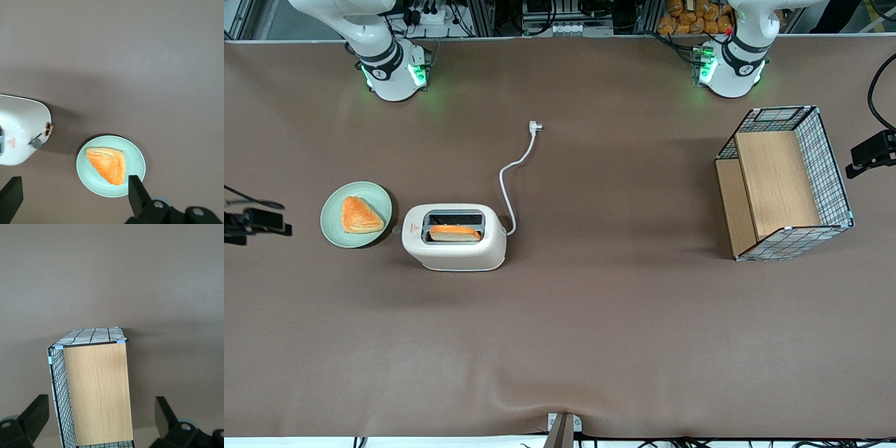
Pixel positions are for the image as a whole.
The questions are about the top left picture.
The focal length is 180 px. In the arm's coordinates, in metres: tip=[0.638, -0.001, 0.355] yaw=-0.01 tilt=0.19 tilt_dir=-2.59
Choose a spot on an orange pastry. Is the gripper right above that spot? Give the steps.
Orange pastry: at (107, 163)
Spot straight below the gripper: (105, 102)
Offset right in the image ≈ 0.009 m
Offset up in the image ≈ -0.163 m
Image right, in the arm's axes = (cos(yaw), sin(yaw)) = (cos(-0.01), sin(-0.01)) = (1.000, -0.010)
Image up, in the arm's axes = (-sin(yaw), cos(yaw)) = (0.010, 1.000)
Move = offset right × image right + offset up × image up = 0.009 × (1.000, -0.010) + (-0.163) × (0.010, 1.000) = (0.007, -0.163) m
Goal = tip + move = (0.638, -0.001) + (0.007, -0.163) = (0.645, -0.164) m
Distance to move = √(0.007² + (-0.163)²) = 0.163 m
Lined up (within 0.02 m)? 0.163 ≥ 0.02, so no
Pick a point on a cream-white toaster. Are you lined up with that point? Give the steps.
Cream-white toaster: at (18, 122)
Spot straight below the gripper: (105, 102)
Offset right in the image ≈ -0.175 m
Offset up in the image ≈ -0.020 m
Image right, in the arm's axes = (cos(yaw), sin(yaw)) = (cos(-0.01), sin(-0.01)) = (1.000, -0.010)
Image up, in the arm's axes = (-sin(yaw), cos(yaw)) = (0.010, 1.000)
Move = offset right × image right + offset up × image up = -0.175 × (1.000, -0.010) + (-0.020) × (0.010, 1.000) = (-0.175, -0.018) m
Goal = tip + move = (0.638, -0.001) + (-0.175, -0.018) = (0.463, -0.019) m
Distance to move = √((-0.175)² + (-0.018)²) = 0.176 m
Lined up (within 0.02 m)? 0.176 ≥ 0.02, so no
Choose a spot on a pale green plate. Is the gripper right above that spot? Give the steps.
Pale green plate: at (87, 175)
Spot straight below the gripper: (105, 102)
Offset right in the image ≈ -0.056 m
Offset up in the image ≈ -0.230 m
Image right, in the arm's axes = (cos(yaw), sin(yaw)) = (cos(-0.01), sin(-0.01)) = (1.000, -0.010)
Image up, in the arm's axes = (-sin(yaw), cos(yaw)) = (0.010, 1.000)
Move = offset right × image right + offset up × image up = -0.056 × (1.000, -0.010) + (-0.230) × (0.010, 1.000) = (-0.058, -0.229) m
Goal = tip + move = (0.638, -0.001) + (-0.058, -0.229) = (0.580, -0.230) m
Distance to move = √((-0.058)² + (-0.229)²) = 0.236 m
Lined up (within 0.02 m)? 0.236 ≥ 0.02, so no
